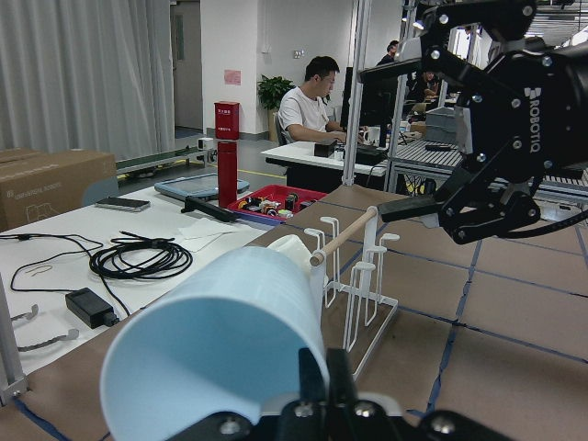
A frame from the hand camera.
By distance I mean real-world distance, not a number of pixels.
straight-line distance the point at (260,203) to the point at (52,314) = 69.6 centimeters
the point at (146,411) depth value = 16.0 centimeters
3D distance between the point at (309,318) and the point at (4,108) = 379.4 centimeters
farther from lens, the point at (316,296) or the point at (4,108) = the point at (4,108)
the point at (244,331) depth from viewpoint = 21.0 centimeters
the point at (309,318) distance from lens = 15.6 centimeters
